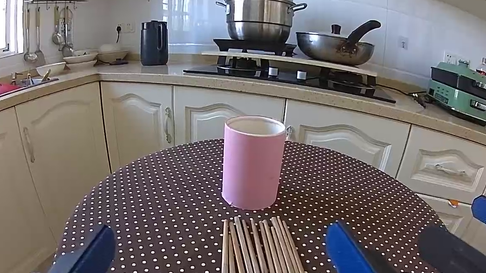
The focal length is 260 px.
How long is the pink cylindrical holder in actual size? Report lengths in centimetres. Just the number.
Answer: 13.5
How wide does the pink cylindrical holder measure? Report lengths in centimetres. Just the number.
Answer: 7.7
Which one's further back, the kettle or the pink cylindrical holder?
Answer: kettle
